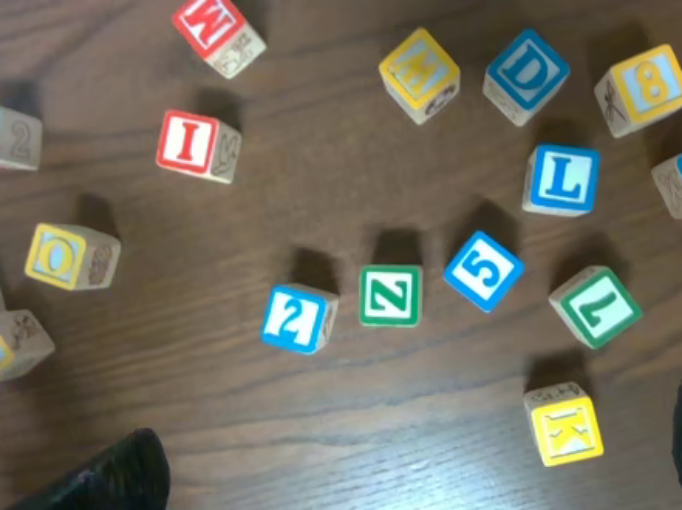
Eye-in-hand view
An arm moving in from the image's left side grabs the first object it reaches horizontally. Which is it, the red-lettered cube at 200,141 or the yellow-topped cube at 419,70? the red-lettered cube
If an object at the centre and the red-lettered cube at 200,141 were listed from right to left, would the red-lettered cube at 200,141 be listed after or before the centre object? after
